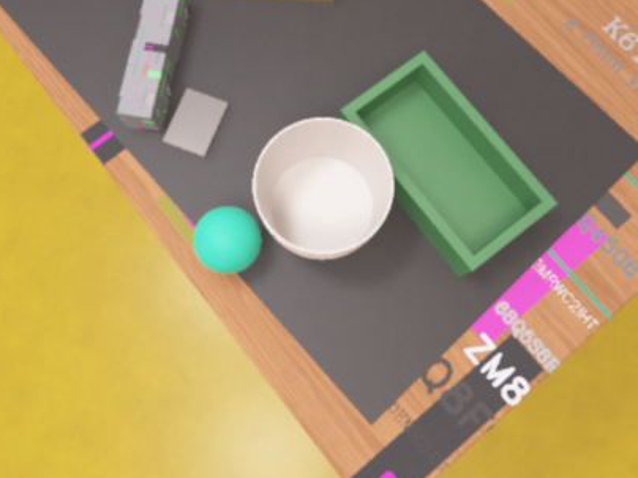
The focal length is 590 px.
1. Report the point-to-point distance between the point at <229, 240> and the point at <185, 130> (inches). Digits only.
5
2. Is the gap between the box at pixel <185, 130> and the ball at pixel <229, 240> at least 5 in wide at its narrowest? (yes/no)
no
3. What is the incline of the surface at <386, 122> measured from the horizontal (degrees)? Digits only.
0
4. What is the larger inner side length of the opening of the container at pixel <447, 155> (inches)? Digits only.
6
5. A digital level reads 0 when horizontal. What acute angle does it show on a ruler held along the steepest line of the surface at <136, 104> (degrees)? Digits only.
0
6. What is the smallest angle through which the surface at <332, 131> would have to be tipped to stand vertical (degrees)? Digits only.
2
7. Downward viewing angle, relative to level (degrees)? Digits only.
81
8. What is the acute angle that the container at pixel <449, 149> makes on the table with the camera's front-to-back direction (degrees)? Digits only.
42
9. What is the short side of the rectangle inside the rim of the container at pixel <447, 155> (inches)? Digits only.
3
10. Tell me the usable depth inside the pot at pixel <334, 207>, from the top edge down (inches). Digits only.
3
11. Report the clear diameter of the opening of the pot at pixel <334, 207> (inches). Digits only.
4
